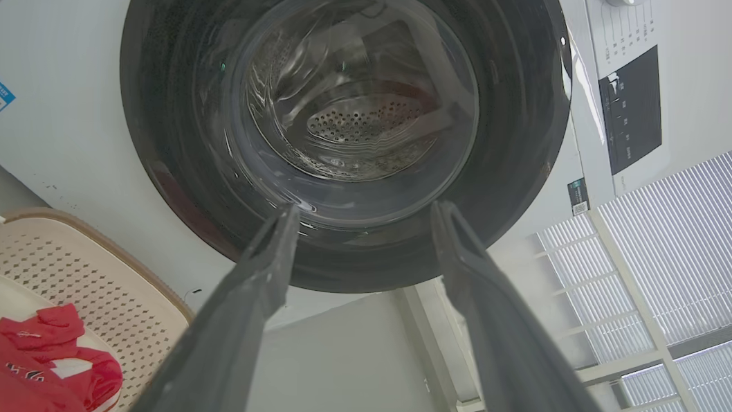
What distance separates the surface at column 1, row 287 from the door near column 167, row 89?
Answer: Approximately 351 millimetres.
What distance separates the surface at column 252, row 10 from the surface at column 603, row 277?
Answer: Approximately 2003 millimetres.
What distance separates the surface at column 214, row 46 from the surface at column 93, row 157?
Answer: Approximately 246 millimetres.
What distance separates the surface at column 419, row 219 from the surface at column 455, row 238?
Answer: Approximately 397 millimetres.
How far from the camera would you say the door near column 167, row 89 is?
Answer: Approximately 366 millimetres.
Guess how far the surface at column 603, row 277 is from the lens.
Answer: Approximately 1721 millimetres.
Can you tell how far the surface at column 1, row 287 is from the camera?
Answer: Approximately 428 millimetres.
